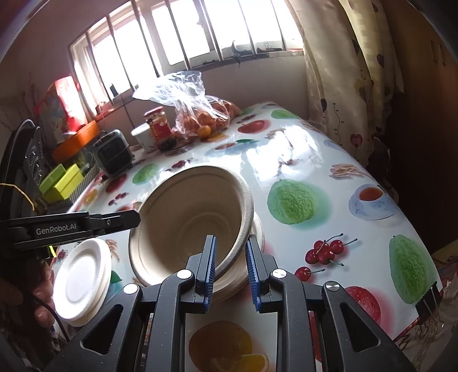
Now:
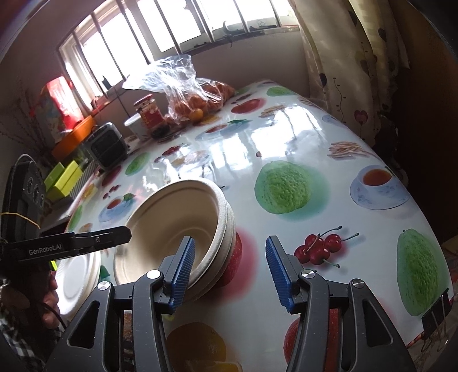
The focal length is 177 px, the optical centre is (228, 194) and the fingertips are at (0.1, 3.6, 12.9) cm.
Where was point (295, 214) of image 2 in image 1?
[304, 224]
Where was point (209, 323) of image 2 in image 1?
[235, 320]
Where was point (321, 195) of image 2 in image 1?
[324, 209]
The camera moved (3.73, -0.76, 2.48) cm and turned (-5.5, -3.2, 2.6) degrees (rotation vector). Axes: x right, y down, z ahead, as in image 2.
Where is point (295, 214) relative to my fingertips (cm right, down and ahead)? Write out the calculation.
In image 1: (304, 224)
Lens distortion: too large to triangulate
Depth by eye ≈ 18.0 cm
Right of the camera ≈ 7.2 cm
Down from the camera ≈ 2.1 cm
Offset = (right, down, depth) - fingertips = (7.2, 2.1, 18.0) - (0.1, 3.6, 12.9) = (7.1, -1.5, 5.1) cm
Is that point where the fingertips would close? no
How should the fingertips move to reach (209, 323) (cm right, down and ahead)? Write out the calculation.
In image 1: (235, 320)
Lens distortion: too large to triangulate
Depth by eye ≈ 13.1 cm
Right of the camera ≈ -1.8 cm
Down from the camera ≈ 11.9 cm
Offset = (right, down, depth) - fingertips = (-1.8, 11.9, 13.1) - (0.1, 3.6, 12.9) = (-1.9, 8.3, 0.2) cm
Is that point where the fingertips would close? no
